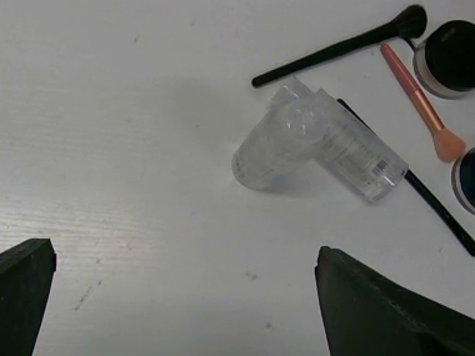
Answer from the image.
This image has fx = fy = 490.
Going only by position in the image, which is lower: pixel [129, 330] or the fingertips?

pixel [129, 330]

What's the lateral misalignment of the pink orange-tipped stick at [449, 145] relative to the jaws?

right by 21.6 cm

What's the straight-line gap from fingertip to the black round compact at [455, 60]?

approx. 36.7 cm

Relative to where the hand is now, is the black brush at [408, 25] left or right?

right

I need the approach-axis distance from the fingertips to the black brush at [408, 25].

approx. 31.3 cm

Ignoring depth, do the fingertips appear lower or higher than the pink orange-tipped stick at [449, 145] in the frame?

lower

